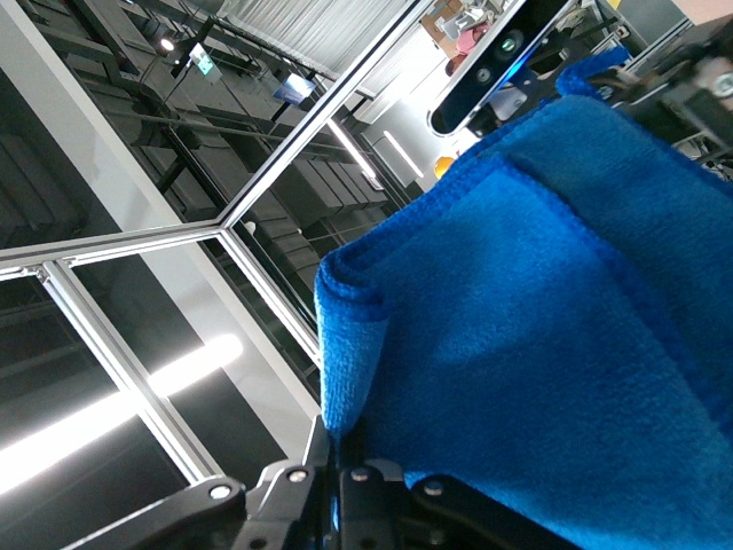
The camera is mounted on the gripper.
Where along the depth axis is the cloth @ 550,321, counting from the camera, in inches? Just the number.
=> 5.7
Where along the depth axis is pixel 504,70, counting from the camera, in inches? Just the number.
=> 8.9
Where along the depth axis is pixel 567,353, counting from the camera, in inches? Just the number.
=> 5.6
